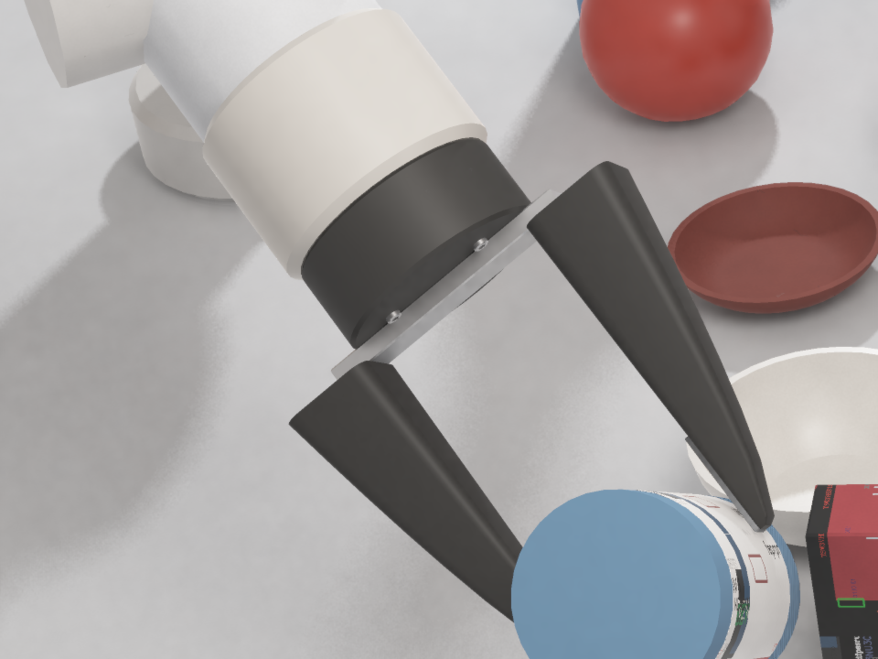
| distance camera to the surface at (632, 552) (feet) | 3.1 |
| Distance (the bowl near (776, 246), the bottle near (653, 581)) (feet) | 1.3 |
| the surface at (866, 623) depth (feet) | 3.5 |
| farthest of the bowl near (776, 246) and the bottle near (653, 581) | bowl |
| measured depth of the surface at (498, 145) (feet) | 4.7 |
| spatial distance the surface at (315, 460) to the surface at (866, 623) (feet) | 0.9 |
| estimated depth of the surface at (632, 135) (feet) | 4.6 |
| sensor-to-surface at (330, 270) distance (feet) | 3.3 |
